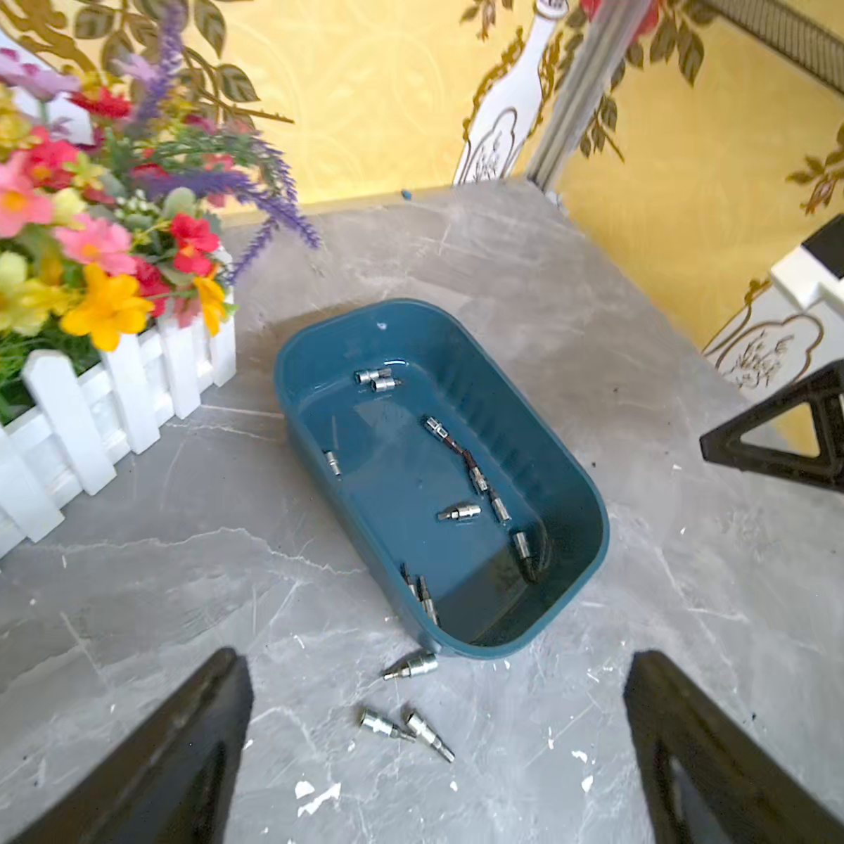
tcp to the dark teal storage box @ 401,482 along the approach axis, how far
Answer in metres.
0.242m

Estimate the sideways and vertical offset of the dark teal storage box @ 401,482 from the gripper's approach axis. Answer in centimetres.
2.3cm to the left; 12.5cm down

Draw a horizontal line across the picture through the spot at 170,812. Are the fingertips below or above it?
above

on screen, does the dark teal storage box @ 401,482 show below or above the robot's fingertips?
above

